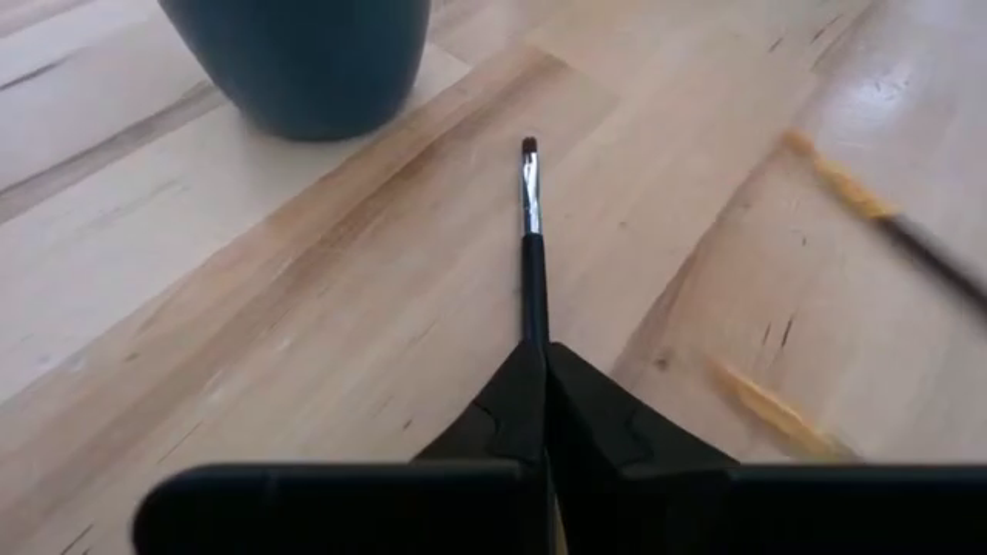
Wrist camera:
Relative to the gripper's fingertips, the dark cup is positioned 5.5 centimeters left, 6.5 centimeters up and 3.3 centimeters forward.
I can touch the silver metal ferrule with my fingertips by moving 0.1 centimeters left, 3.9 centimeters up and 5.1 centimeters forward.
